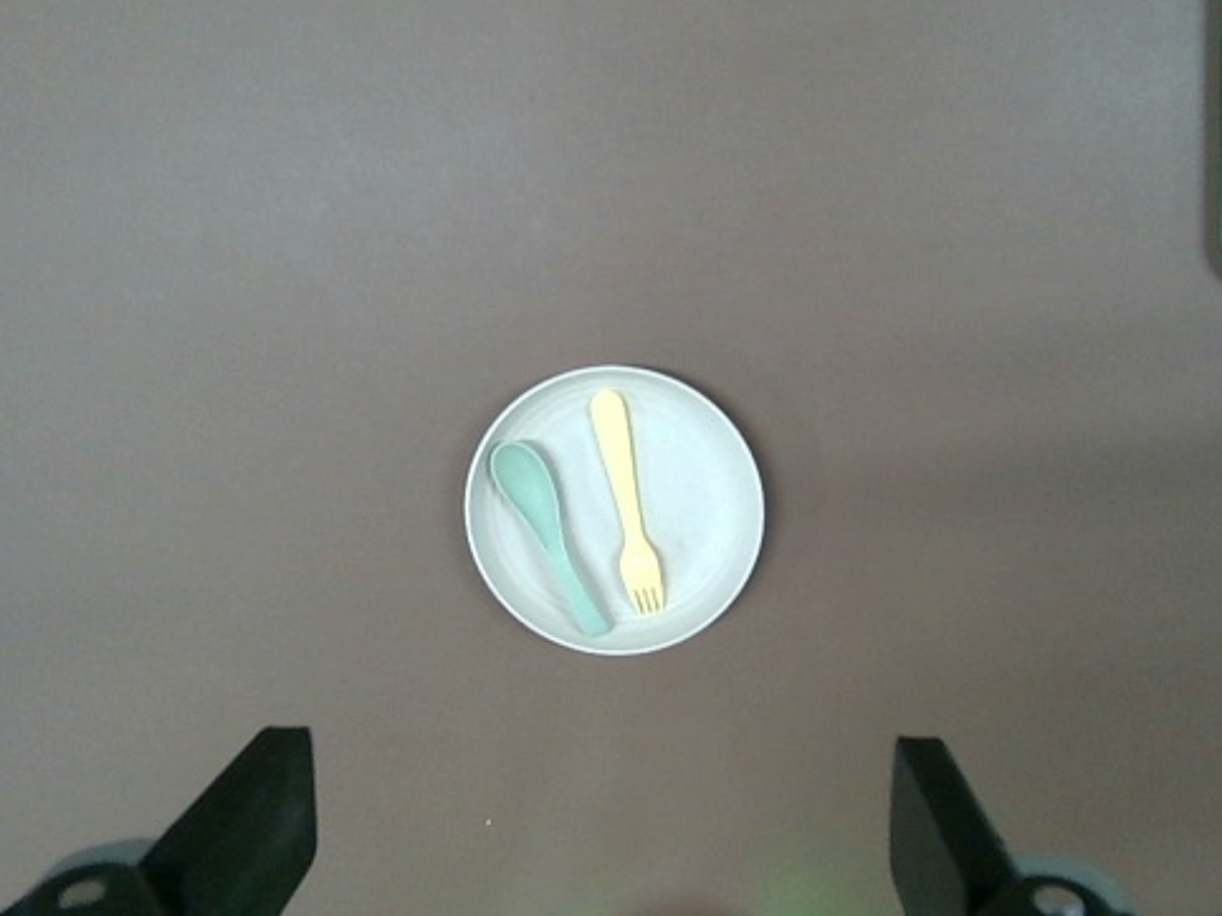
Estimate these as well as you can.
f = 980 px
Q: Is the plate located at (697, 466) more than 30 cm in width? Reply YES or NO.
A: NO.
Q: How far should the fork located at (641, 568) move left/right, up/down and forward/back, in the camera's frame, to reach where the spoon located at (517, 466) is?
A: 8 cm to the left, then 7 cm up, then 1 cm back.
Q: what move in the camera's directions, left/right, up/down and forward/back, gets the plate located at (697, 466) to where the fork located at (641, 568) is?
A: 4 cm to the left, then 7 cm down, then 1 cm forward.
